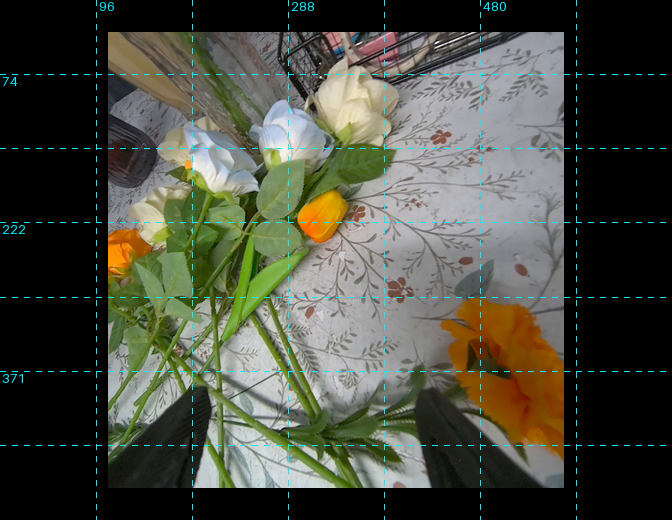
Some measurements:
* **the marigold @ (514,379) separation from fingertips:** 10 centimeters.
